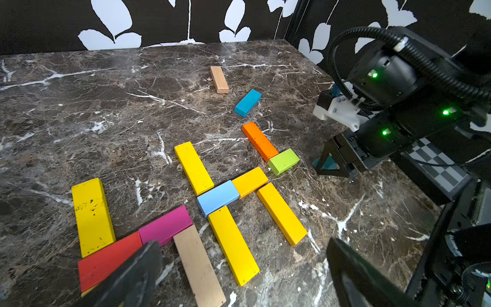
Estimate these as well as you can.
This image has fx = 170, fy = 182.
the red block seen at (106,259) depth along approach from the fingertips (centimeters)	5.7
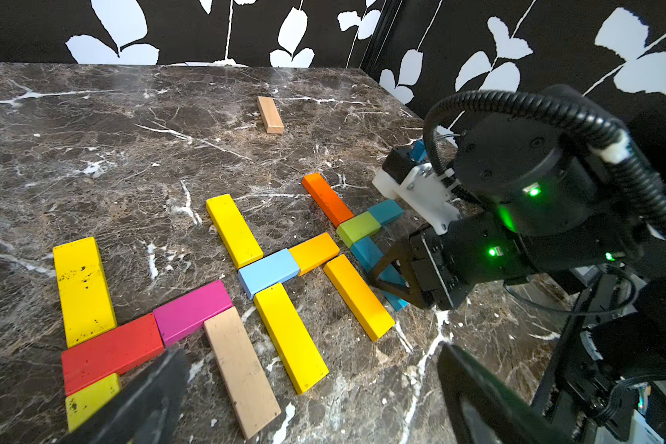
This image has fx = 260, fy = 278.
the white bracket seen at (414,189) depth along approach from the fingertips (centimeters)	17.4
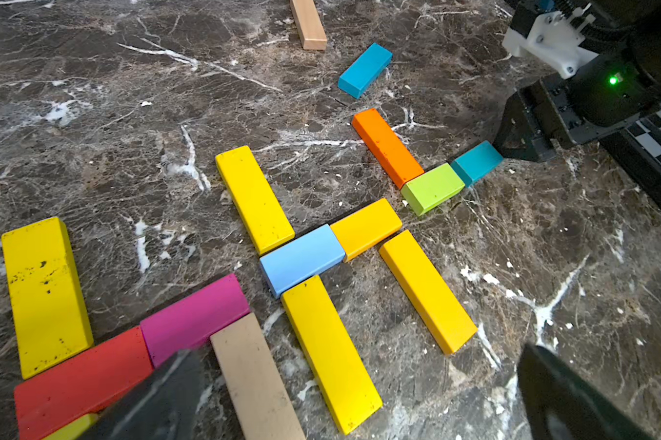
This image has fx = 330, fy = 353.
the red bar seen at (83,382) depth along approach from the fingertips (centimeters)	5.1
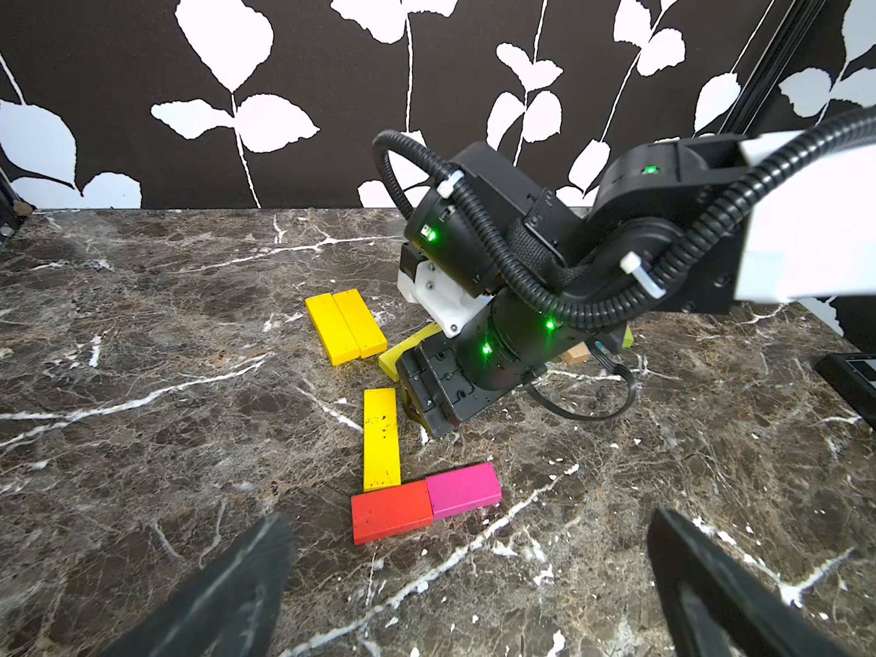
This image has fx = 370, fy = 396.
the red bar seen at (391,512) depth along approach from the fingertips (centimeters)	12.7
